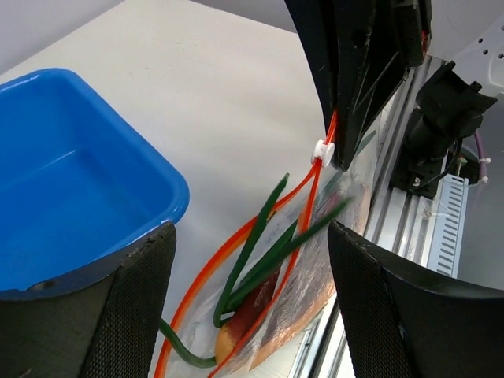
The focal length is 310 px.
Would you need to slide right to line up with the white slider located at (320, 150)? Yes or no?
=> yes
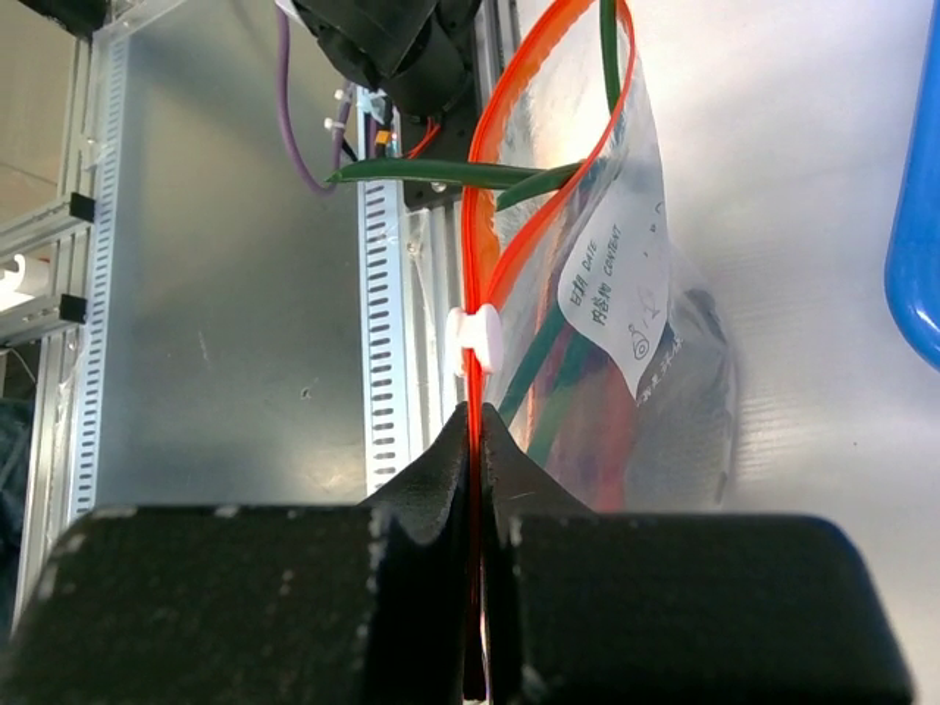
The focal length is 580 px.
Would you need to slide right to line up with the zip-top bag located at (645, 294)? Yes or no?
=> yes
